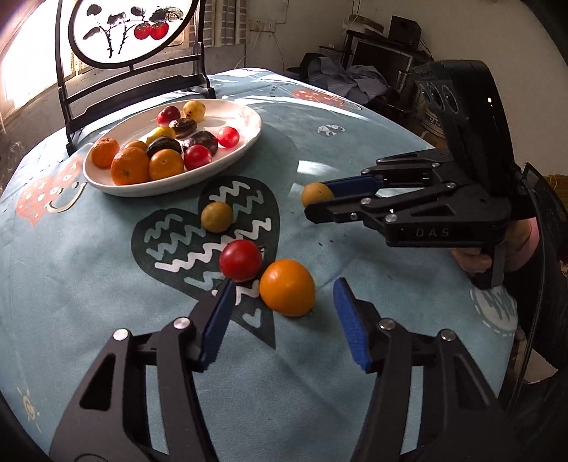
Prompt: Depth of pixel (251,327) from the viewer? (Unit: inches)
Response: 5.3 in.

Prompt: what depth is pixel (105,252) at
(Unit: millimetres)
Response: 149 mm.

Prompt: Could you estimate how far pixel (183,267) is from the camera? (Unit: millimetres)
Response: 158 mm.

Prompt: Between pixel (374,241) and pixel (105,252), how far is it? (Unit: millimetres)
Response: 254 mm.

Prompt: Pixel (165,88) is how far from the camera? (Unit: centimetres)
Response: 38.3 cm.

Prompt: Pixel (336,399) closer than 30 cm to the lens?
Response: Yes.

